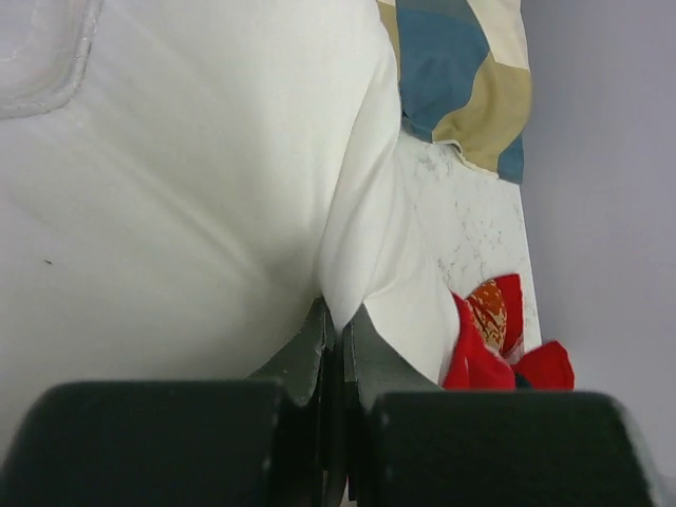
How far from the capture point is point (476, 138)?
2.186ft

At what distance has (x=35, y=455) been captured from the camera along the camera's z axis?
30mm

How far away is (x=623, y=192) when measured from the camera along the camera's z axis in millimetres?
694

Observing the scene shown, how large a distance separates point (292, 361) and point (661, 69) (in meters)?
0.805

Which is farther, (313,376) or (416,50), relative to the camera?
(416,50)

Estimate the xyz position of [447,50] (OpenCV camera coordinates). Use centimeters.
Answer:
(13.3, -26.3, 52.7)

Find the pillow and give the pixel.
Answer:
(212, 190)

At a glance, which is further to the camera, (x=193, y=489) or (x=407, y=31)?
(x=407, y=31)

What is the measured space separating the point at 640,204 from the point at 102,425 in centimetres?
83.0

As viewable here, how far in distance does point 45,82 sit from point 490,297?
638 millimetres

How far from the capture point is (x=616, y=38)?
67.2 cm

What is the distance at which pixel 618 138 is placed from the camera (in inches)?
27.17

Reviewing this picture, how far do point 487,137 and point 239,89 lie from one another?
554mm

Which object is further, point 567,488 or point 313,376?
point 313,376

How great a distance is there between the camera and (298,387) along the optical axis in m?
0.075

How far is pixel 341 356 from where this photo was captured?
0.096 m

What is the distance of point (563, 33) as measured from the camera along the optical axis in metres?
0.731

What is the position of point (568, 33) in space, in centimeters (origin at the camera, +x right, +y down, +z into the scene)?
(39.8, -39.4, 72.5)
